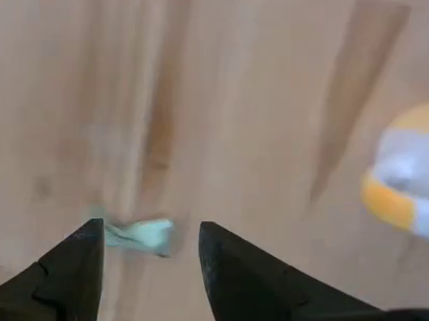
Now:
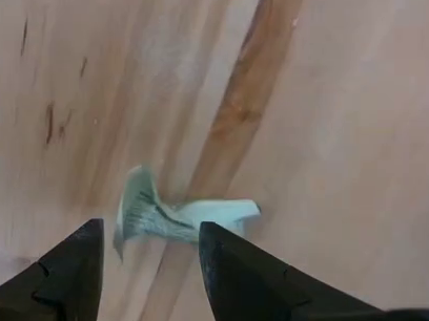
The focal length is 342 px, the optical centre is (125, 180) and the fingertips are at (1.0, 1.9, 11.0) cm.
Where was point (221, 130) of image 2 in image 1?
[145, 177]
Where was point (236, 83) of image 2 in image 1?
[148, 149]
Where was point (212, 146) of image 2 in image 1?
[141, 187]
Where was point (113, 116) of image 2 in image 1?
[76, 178]
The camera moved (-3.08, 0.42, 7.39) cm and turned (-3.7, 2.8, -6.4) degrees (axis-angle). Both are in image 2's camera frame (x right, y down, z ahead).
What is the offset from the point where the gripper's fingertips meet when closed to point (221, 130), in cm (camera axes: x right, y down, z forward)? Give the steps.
Match in image 1: (145, 177)
Lens distortion: small
Without the rotation = (145, 177) rotated by (3.7, -2.8, 6.4) degrees = (130, 156)
Disparity in x = 130 - 221 = -91 px
Pixels from centre = 130 - 125 = 5 px
Depth = (focal length × move right - pixels from centre × move ahead) / disparity = (342 × (-3.08) - 5 × 7.39) / (-91) = (-1053.36 - 36.95) / (-91) = -1090.31 / (-91) = 12.0 cm
Right of the camera = (x - centre x) × depth / focal length = (221 - 125) × 12.0 / 342 = 3.4 cm
Down from the camera = (y - centre y) × depth / focal length = (130 - 180) × 12.0 / 342 = -1.8 cm
Offset = (right, down, depth) - fingertips = (3.4, -1.8, 12.0) - (1.0, 1.9, 11.0) = (2.4, -3.7, 1.0) cm
Is that point where the fingertips would close? no
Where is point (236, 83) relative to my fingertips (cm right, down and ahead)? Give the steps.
Match in image 1: (148, 149)
Lens distortion: small
Without the rotation = (148, 149) rotated by (3.7, -2.8, 6.4) degrees = (136, 129)
Disparity in x = 136 - 236 = -100 px
Pixels from centre = 136 - 125 = 11 px
Depth = (focal length × move right - pixels from centre × move ahead) / disparity = (342 × (-3.08) - 11 × 7.39) / (-100) = (-1053.36 - 81.29) / (-100) = -1134.65 / (-100) = 11.3 cm
Right of the camera = (x - centre x) × depth / focal length = (236 - 125) × 11.3 / 342 = 3.7 cm
Down from the camera = (y - centre y) × depth / focal length = (83 - 180) × 11.3 / 342 = -3.2 cm
Offset = (right, down, depth) - fingertips = (3.7, -3.2, 11.3) - (1.0, 1.9, 11.0) = (2.7, -5.1, 0.3) cm
Is that point where the fingertips would close? no
